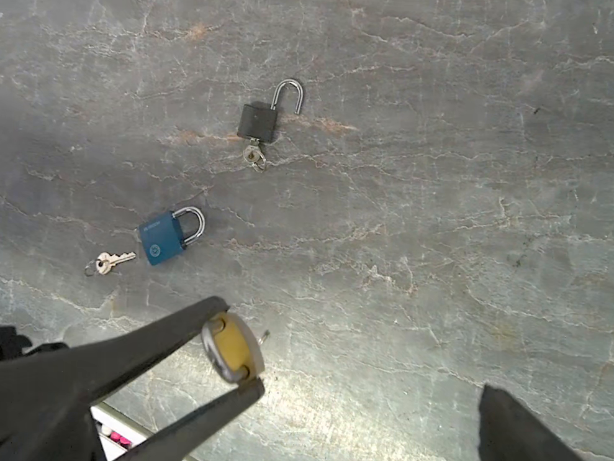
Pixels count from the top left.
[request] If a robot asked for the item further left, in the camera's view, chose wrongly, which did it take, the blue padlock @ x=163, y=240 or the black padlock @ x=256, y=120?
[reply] the black padlock
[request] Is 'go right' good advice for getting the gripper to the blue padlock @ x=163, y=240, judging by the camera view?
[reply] no
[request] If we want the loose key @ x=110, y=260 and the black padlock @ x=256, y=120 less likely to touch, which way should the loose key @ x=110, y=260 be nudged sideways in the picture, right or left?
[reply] left
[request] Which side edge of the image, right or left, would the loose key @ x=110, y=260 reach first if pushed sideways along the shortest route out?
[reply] left
